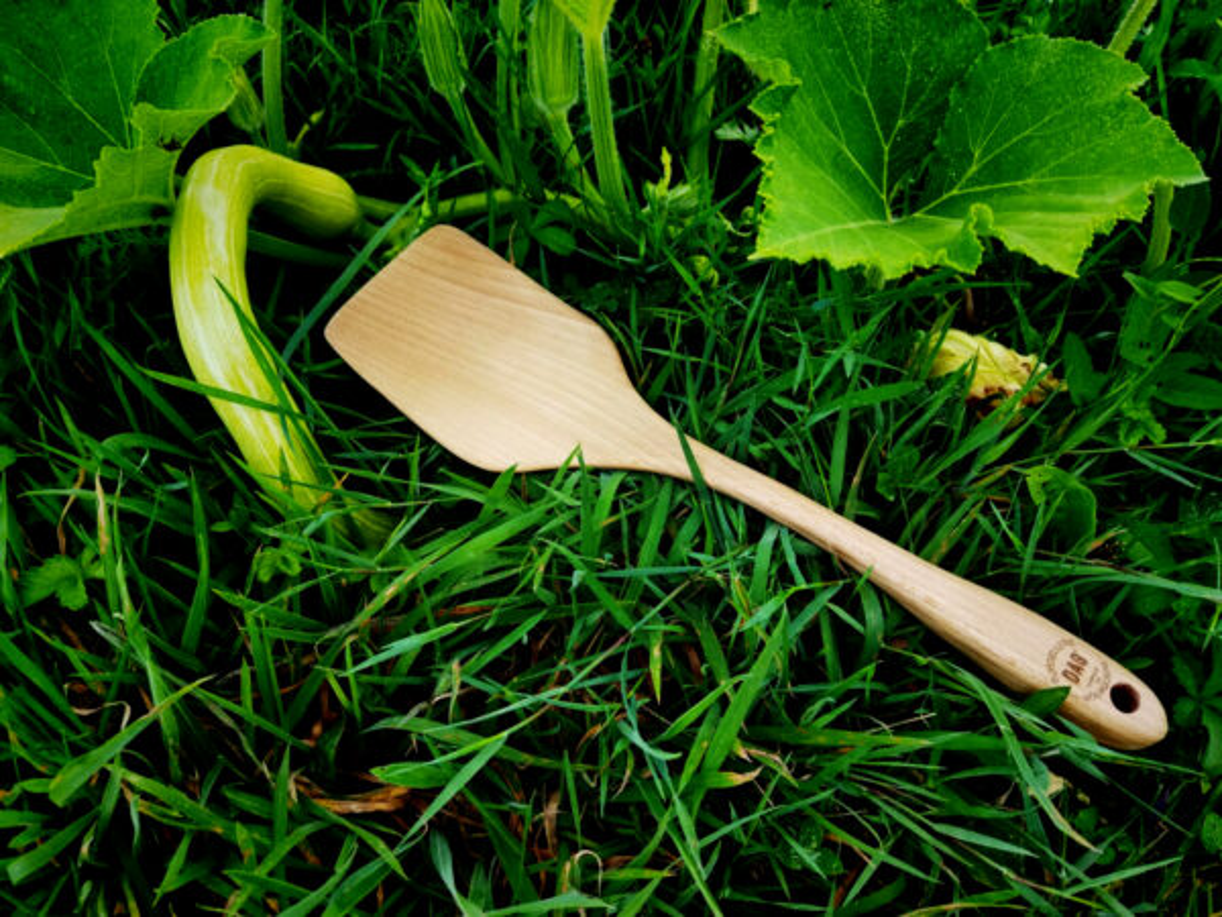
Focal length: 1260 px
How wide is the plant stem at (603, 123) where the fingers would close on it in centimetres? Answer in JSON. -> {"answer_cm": 0.8}
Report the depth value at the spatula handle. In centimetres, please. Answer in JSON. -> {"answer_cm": 39.1}
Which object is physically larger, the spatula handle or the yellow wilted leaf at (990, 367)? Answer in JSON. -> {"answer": "spatula handle"}
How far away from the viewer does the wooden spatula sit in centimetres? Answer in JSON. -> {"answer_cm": 43.5}
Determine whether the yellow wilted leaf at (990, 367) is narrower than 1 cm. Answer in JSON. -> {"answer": false}
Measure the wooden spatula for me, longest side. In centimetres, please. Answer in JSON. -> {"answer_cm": 31.4}
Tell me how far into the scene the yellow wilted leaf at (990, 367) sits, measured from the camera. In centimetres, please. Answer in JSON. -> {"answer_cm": 45.5}
